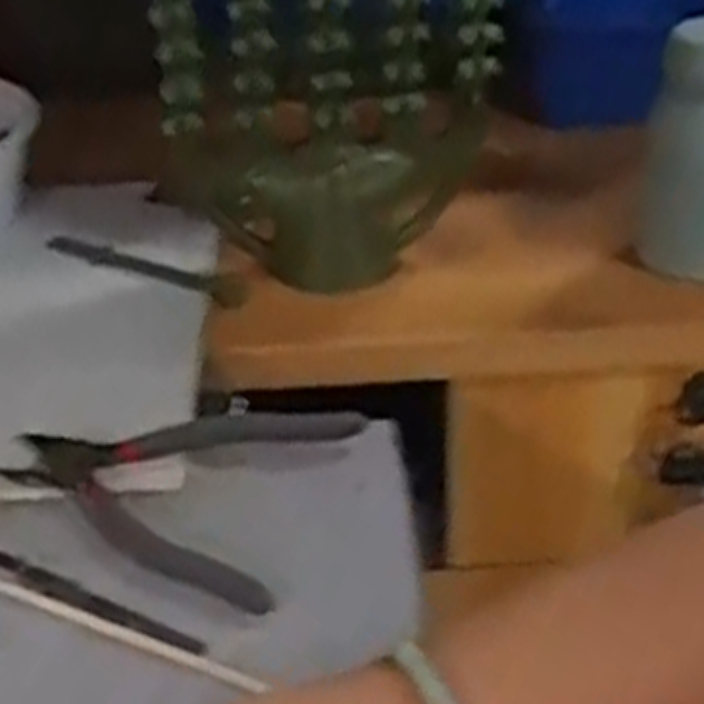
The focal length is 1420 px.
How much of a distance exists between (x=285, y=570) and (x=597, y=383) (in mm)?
279

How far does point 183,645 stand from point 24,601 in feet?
0.268

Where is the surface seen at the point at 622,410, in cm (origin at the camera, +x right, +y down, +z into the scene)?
(16.5, 3.6, 86.6)

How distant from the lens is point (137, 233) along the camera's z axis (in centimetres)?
94.9

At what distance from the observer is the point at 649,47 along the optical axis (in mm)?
1038

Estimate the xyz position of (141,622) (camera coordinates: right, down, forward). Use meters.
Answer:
(-0.093, 0.119, 0.622)

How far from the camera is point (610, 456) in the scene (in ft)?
2.936

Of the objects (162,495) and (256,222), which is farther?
(256,222)

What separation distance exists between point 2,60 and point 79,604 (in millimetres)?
686

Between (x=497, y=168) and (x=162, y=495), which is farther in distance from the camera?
(x=497, y=168)

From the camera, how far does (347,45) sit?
827 mm

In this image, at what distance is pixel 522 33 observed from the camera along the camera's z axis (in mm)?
1215

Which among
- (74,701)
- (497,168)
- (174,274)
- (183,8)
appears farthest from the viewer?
(497,168)

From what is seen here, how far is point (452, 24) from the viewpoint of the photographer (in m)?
0.877

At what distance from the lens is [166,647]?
1.998 ft

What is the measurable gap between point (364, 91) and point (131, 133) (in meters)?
0.312

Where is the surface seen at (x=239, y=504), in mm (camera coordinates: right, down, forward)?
(-56, 76, 707)

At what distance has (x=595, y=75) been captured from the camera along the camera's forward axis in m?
1.135

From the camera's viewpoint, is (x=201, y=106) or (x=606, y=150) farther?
(x=606, y=150)

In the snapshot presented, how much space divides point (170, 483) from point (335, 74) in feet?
0.878

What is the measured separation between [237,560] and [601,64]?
0.613 meters

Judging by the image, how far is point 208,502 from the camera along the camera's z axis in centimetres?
70.7

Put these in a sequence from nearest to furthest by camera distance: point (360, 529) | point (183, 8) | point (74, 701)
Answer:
point (74, 701)
point (360, 529)
point (183, 8)
